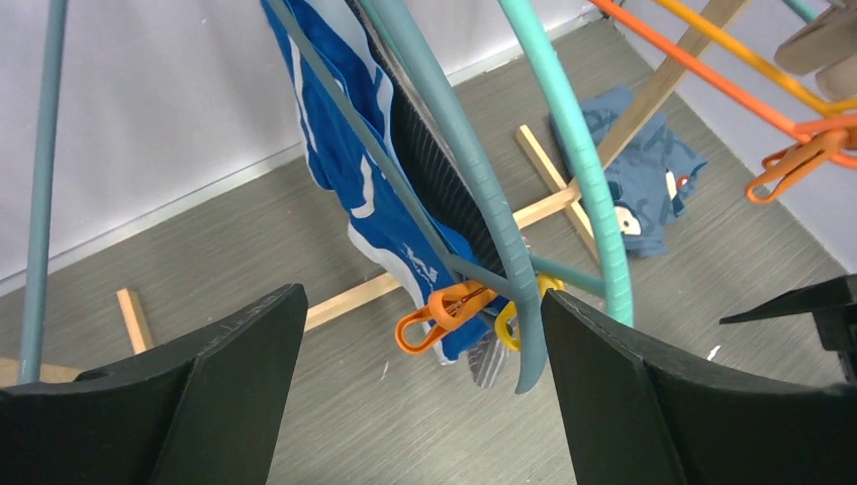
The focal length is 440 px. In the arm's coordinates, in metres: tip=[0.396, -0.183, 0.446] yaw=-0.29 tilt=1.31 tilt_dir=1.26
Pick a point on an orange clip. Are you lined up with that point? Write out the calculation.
Orange clip: at (456, 302)
Going straight down, the gripper lands at: (392, 406)
Error right in the image ~ 0.020 m
Error up in the image ~ 0.014 m
Image right, in the arm's axes = (cos(yaw), sin(yaw)) = (cos(-0.29), sin(-0.29)) = (0.958, -0.286)
Image up, in the arm's axes = (-sin(yaw), cos(yaw)) = (0.286, 0.958)
Move = error right * image right + error up * image up = 0.020 * (0.958, -0.286) + 0.014 * (0.286, 0.958) = (0.023, 0.008) m
Goal = tip + move = (0.396, -0.183) + (0.023, 0.008) = (0.419, -0.175) m
Length of the move = sqrt(0.023**2 + 0.008**2) = 0.024 m
Lined up (within 0.02 m)? 0.024 >= 0.02, so no
